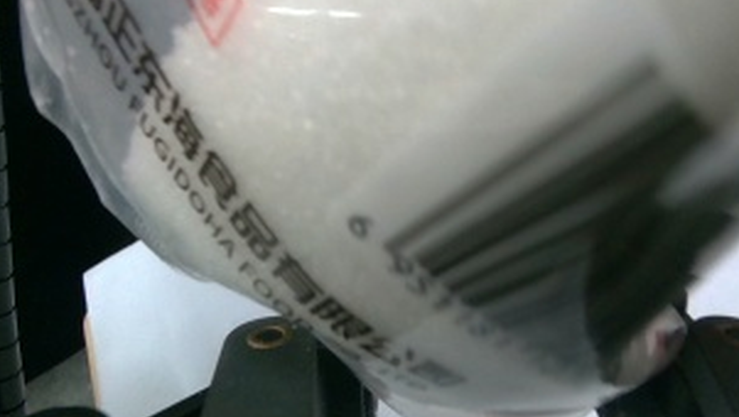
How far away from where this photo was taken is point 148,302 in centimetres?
31.6

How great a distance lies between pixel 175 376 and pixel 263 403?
8.82 inches

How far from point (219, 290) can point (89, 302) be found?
9.3 cm

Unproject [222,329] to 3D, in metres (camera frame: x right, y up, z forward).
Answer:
(-0.074, -0.062, 0.278)

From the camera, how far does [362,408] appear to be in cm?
8.1

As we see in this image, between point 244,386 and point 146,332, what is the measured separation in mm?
257

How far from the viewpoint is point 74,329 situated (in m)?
1.187

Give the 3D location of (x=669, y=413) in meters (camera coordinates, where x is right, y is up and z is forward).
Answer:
(0.043, -0.029, 0.070)

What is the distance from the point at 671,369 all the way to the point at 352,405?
0.152 feet

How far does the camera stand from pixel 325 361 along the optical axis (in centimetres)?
7.7

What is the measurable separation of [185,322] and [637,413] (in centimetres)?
25.9

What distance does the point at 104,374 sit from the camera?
285 millimetres

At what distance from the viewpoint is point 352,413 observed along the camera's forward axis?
81mm

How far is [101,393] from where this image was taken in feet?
0.902

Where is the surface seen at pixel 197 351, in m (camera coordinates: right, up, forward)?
(-0.084, -0.071, 0.272)

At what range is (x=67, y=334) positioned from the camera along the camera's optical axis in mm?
1186

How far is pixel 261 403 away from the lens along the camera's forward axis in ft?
0.211
